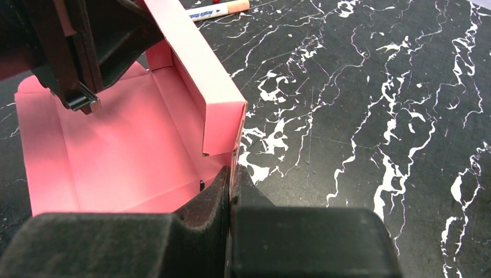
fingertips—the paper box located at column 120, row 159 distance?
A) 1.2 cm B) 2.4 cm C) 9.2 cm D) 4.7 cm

C

